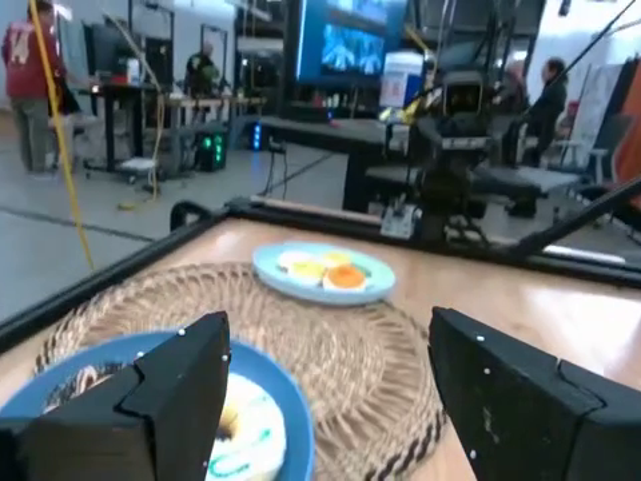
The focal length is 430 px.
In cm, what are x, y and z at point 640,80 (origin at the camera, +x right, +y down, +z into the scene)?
(309.9, -155.2, 444.2)

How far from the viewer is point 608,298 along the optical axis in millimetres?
644

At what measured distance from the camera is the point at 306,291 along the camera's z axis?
0.494m

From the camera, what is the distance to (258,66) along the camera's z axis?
526.9cm

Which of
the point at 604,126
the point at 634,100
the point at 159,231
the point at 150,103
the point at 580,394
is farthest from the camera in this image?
the point at 604,126

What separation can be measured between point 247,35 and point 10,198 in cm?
336.2

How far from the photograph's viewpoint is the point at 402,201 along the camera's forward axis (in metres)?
0.908

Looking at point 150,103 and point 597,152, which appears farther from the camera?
point 597,152

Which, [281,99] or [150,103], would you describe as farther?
[150,103]

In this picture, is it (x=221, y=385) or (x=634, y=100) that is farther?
(x=634, y=100)

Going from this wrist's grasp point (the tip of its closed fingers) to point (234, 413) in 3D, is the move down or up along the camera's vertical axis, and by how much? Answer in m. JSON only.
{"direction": "down", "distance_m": 0.087}

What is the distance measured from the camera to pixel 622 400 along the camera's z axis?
0.064 meters

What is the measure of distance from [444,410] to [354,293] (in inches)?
6.63

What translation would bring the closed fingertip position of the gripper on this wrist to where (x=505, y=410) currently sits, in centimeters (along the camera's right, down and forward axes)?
(3.1, 0.9, -3.3)

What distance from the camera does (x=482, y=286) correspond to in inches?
24.89

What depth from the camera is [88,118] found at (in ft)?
12.788

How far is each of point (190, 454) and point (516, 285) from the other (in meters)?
0.649

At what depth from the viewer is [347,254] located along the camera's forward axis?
0.623 metres

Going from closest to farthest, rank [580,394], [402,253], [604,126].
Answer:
1. [580,394]
2. [402,253]
3. [604,126]

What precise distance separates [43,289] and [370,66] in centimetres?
183.6

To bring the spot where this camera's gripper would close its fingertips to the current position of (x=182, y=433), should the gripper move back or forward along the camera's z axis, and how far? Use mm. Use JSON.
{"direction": "back", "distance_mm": 41}

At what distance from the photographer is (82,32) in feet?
12.091

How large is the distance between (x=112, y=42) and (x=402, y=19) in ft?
10.197

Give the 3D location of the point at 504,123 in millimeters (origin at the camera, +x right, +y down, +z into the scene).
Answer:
(214, -137, 525)

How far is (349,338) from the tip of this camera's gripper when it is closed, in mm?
344

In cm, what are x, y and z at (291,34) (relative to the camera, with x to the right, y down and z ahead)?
(-7.9, -55.4, 116.1)

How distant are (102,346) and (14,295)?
2.077m
